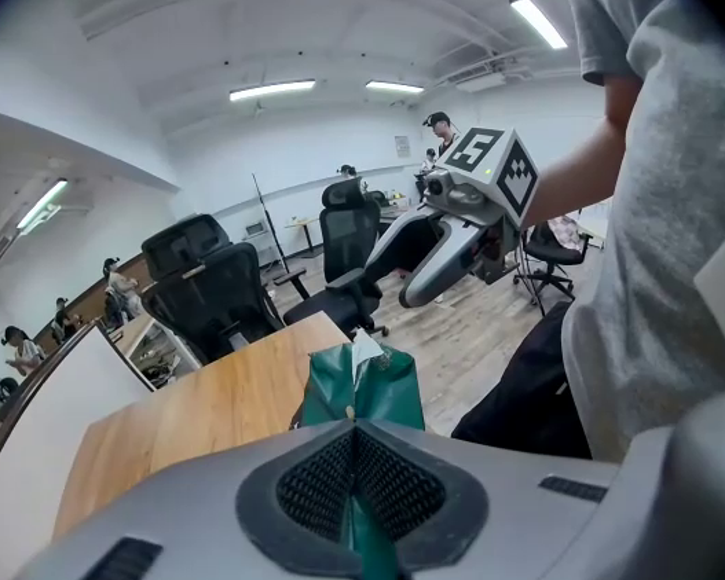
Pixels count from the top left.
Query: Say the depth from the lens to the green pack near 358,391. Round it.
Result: Estimated at 12cm.
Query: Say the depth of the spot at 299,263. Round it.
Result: Estimated at 412cm.
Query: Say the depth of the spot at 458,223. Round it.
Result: Estimated at 19cm.
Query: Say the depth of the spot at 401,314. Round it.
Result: Estimated at 187cm.
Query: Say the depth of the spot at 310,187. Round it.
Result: Estimated at 409cm.
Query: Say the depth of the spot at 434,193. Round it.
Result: Estimated at 21cm.
